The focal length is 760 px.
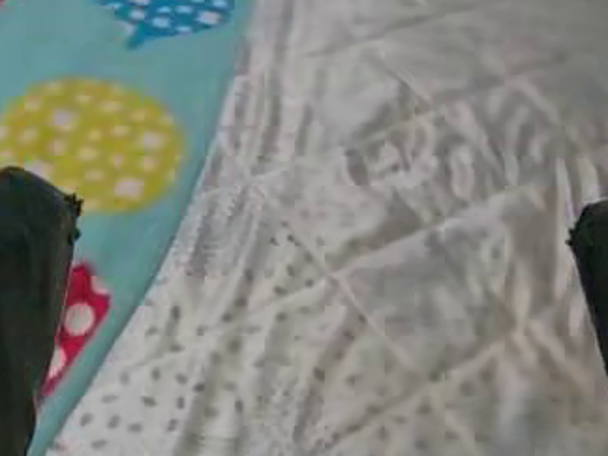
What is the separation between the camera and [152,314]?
464 mm

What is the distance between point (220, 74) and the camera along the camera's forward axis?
59.9 cm

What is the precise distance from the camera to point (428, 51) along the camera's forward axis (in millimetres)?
691

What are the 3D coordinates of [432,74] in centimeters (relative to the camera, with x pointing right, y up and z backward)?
(11.3, 13.6, -67.4)

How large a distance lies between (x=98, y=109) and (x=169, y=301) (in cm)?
16.2

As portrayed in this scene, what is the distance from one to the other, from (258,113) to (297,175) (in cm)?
6.5

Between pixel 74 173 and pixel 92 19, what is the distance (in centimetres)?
16.2

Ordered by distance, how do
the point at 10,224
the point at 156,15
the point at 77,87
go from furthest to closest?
the point at 156,15 → the point at 77,87 → the point at 10,224

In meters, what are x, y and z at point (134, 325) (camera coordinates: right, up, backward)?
(-0.102, -0.058, -0.456)

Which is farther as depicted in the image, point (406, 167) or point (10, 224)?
point (406, 167)

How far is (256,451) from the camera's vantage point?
0.432 m

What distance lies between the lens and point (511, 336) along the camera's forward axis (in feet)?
1.723

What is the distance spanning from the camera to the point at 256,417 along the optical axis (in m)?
0.444

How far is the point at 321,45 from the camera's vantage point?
65.8 centimetres

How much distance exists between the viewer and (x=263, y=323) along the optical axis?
0.481 meters

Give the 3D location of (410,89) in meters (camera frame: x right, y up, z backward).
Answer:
(0.090, 0.119, -0.653)

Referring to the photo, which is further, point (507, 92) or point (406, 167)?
point (507, 92)

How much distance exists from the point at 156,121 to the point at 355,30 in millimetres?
226

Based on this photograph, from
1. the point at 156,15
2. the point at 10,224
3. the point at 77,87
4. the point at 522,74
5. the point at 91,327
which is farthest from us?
the point at 522,74

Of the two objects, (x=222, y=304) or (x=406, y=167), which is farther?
(x=406, y=167)

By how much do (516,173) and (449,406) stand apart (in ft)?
0.738

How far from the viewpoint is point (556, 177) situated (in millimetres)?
634

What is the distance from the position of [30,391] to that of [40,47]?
52.9cm
